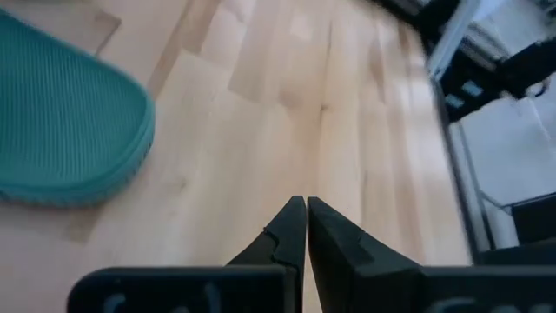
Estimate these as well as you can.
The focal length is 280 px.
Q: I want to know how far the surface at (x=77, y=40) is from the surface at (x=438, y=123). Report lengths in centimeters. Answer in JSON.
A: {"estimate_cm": 38.8}
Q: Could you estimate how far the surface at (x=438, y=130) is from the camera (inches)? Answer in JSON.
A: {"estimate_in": 14.2}
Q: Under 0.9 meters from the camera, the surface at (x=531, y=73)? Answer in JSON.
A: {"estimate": true}
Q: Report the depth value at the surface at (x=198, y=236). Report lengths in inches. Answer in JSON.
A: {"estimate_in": 6.4}
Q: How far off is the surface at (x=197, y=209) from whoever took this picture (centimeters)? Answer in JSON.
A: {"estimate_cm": 17.0}
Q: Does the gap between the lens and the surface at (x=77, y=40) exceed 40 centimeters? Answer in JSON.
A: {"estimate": false}
